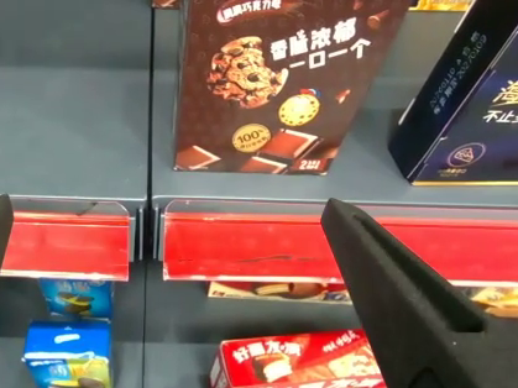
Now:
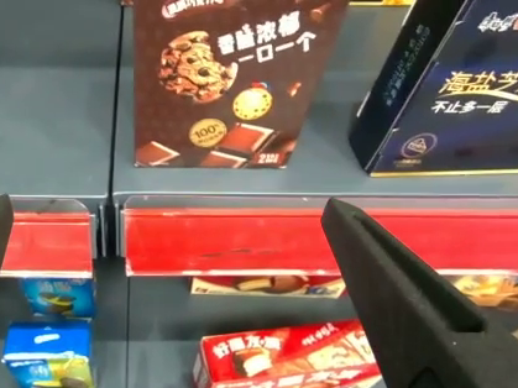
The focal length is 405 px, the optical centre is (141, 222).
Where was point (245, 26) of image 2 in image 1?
[300, 32]
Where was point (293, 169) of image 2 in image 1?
[333, 176]
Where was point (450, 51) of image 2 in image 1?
[508, 59]
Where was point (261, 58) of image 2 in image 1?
[313, 64]
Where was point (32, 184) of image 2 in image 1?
[71, 186]
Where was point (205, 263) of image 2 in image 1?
[242, 269]
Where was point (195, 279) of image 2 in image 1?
[214, 283]
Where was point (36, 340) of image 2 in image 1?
[56, 340]
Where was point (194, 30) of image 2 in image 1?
[248, 35]
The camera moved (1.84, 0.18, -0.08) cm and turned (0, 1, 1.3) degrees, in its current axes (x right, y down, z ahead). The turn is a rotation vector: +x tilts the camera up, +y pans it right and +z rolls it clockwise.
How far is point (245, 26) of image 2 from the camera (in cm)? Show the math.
Match in image 1: (300, 32)
Lens distortion: small
Without the rotation = (300, 32) rotated by (0, -1, -1.3) degrees = (288, 30)
Disparity in x = 288 - 245 = 43 px
Pixels from centre = 288 - 141 = 147 px
Depth = (focal length · move right - pixels from centre · move ahead) / disparity = (405 · 1.84 - 147 · (-0.08)) / 43 = (745.2 - (-11.76)) / 43 = 756.96 / 43 = 17.6 cm
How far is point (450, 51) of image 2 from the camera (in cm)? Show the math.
Match in image 1: (508, 59)
Lens distortion: small
Without the rotation = (508, 59) rotated by (0, -1, -1.3) degrees = (492, 53)
Disparity in x = 492 - 450 = 42 px
Pixels from centre = 492 - 141 = 351 px
Depth = (focal length · move right - pixels from centre · move ahead) / disparity = (405 · 1.84 - 351 · (-0.08)) / 42 = (745.2 - (-28.08)) / 42 = 773.28 / 42 = 18.4 cm
